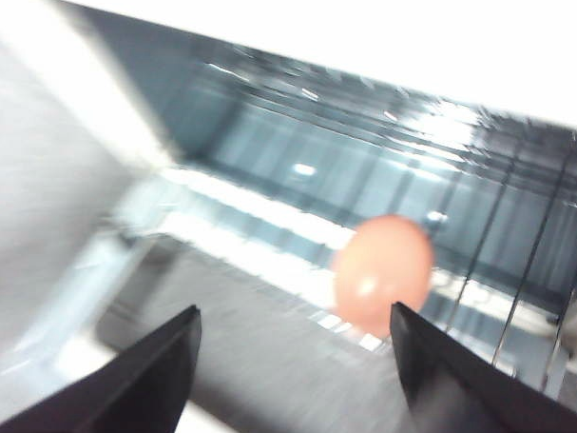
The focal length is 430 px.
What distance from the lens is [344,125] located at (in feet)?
1.066

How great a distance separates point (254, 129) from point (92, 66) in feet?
0.442

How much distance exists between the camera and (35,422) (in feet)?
0.228

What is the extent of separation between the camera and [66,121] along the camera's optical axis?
0.420 meters

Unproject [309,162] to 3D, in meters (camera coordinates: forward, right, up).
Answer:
(0.320, 0.016, 0.041)

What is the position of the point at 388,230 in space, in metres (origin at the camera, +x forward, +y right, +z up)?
(0.210, 0.049, -0.007)

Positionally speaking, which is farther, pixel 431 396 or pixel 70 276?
pixel 70 276

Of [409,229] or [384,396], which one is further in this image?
[384,396]

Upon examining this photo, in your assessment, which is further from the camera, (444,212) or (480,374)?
(444,212)

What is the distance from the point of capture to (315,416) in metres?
0.260

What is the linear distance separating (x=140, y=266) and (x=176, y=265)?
0.097 feet

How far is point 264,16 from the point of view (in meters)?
0.117

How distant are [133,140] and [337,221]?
14.5cm

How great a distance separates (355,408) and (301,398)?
3.3cm

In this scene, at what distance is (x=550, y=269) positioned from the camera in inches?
9.87

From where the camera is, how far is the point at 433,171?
0.974 ft

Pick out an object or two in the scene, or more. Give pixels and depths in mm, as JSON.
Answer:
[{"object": "egg", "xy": [382, 273], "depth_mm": 199}]

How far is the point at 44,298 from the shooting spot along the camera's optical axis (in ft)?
1.094
